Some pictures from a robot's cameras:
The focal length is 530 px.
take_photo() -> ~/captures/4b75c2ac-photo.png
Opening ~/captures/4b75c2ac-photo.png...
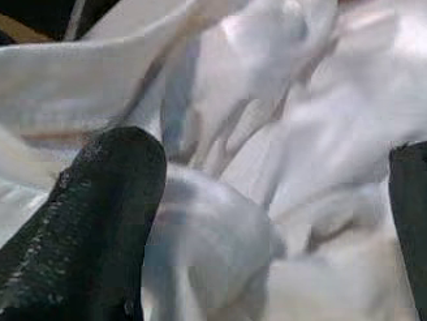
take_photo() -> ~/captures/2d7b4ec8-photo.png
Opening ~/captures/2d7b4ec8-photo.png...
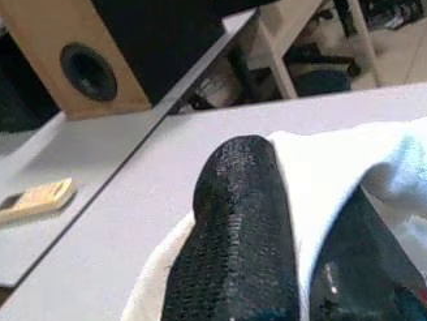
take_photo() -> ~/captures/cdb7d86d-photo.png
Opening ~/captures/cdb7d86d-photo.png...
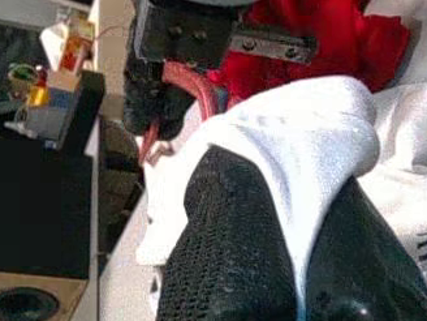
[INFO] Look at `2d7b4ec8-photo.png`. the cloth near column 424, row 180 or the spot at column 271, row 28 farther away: spot at column 271, row 28
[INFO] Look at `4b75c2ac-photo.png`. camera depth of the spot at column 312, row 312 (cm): 12.3
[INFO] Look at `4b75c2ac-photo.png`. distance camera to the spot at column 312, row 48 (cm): 19.6
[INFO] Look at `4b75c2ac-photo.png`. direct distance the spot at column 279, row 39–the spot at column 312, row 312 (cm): 10.2
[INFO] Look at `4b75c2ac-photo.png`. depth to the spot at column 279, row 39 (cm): 18.8
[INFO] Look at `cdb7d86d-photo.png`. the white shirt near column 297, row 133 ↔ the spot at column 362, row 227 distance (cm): 1.9
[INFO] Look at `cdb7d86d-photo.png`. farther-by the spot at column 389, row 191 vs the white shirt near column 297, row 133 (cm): 12.6
